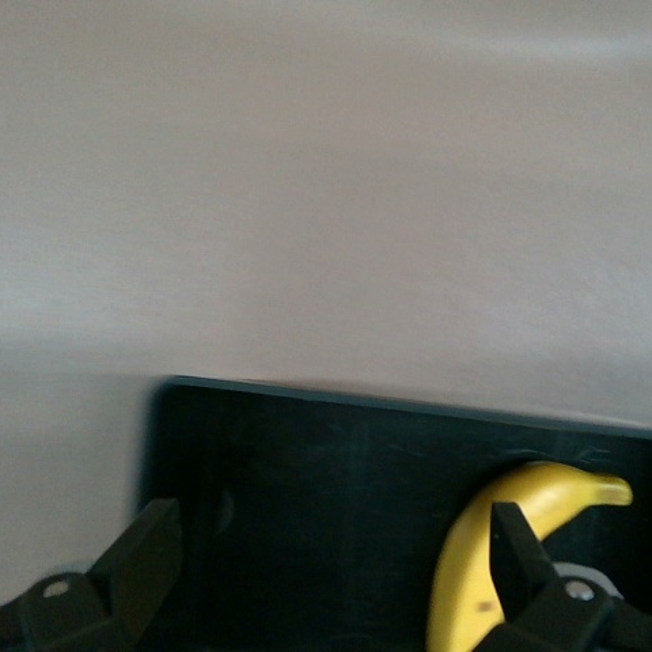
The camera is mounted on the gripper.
Work out how far left or right the banana at [549, 492] is from the claw. (in millimetres) Just the number. Positive means right.
Answer:
+113
What is the projected distance from the fingertips to the banana at [549, 492] along the approach direction in millimetres? Just the number.
Answer:
130
